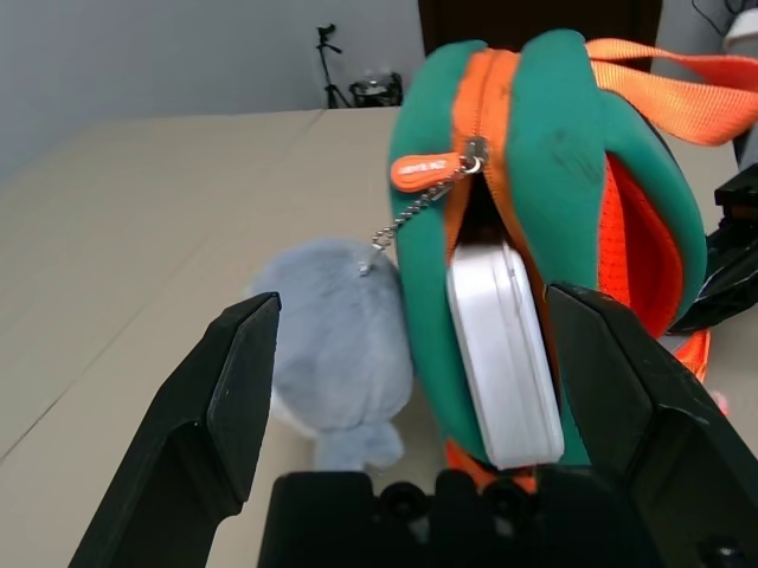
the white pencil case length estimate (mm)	87
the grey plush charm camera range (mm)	187
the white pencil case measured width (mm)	29
